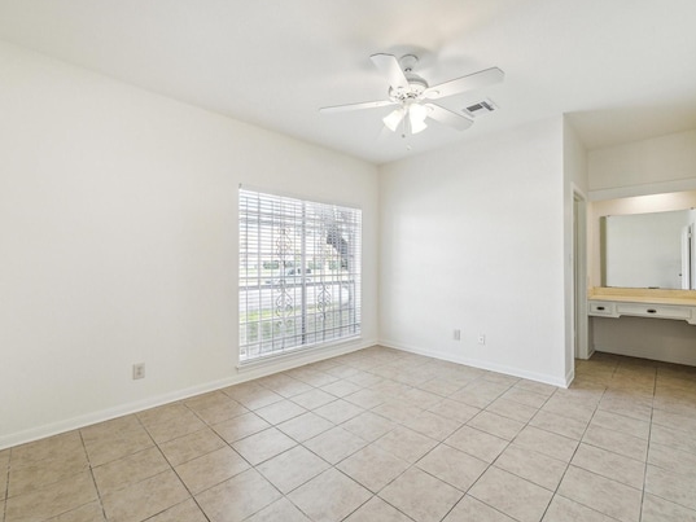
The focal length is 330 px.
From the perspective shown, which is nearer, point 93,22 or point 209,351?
point 93,22

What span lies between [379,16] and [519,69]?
1.21 meters

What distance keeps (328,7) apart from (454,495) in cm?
278

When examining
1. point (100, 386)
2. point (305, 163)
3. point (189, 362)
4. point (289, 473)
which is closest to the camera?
point (289, 473)

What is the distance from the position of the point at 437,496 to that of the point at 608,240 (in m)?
4.19

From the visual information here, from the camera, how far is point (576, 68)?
2.39 metres

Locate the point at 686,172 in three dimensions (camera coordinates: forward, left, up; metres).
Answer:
(3.51, -3.74, 0.97)

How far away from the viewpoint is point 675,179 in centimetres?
357

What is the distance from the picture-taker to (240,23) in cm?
207

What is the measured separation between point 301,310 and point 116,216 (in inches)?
80.9

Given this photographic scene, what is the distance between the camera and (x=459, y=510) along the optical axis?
5.40 ft

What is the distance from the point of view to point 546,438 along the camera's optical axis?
7.46 ft

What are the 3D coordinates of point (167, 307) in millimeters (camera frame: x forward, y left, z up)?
(3031, 1585, -412)

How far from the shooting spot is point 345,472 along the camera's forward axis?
1980 mm

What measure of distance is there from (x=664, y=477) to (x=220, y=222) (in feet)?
12.4

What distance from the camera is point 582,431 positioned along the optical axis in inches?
92.2

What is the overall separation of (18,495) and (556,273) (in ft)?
13.9

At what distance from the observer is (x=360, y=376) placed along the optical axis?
3.60 metres

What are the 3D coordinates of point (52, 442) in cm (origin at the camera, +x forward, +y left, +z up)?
(238, 202, -124)

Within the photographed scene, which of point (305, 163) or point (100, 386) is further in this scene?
point (305, 163)

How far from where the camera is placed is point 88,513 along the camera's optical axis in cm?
172

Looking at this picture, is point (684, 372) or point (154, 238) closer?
point (154, 238)

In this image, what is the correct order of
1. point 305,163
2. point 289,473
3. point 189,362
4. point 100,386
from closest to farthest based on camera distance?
point 289,473, point 100,386, point 189,362, point 305,163
